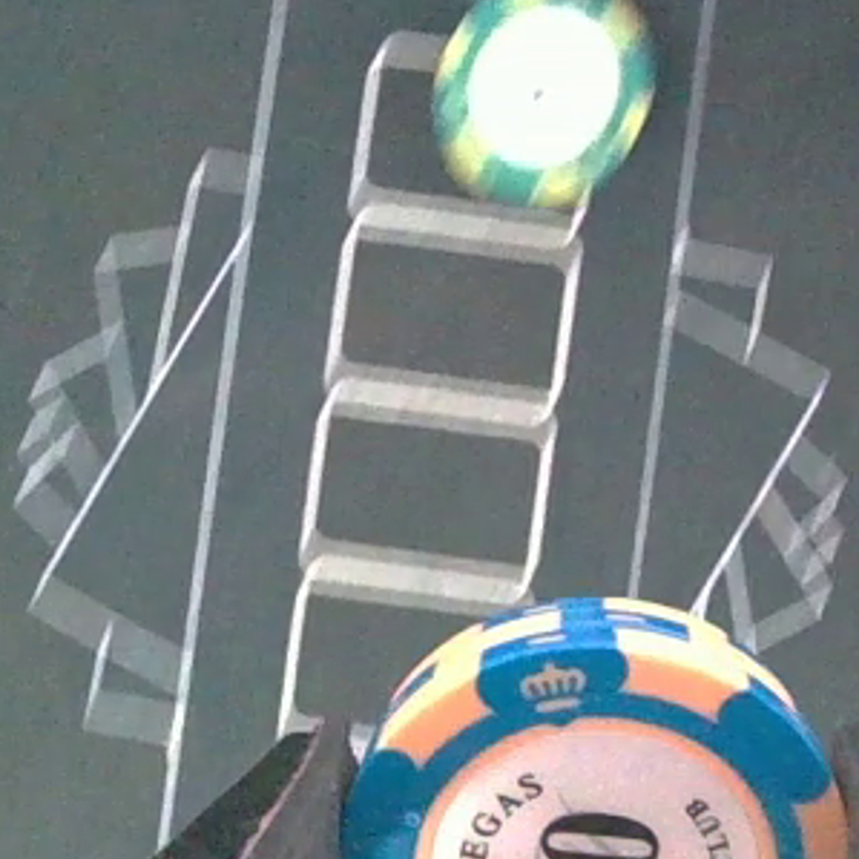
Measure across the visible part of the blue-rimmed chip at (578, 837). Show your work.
True size ≈ 3.9 cm
Edges: (343, 837), (846, 837)
Size in the image = 846 - 343 = 503 px
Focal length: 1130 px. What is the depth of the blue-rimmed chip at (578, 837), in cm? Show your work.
Depth = focal length · true size / size in the image = 1130 · 3.9 / 503 = 8.8 cm
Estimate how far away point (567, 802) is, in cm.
8.5
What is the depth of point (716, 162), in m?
0.23
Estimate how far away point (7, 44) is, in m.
0.23
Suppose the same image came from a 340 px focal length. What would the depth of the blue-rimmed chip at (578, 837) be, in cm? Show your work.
Depth = focal length · true size / size in the image = 340 · 3.9 / 503 = 2.6 cm
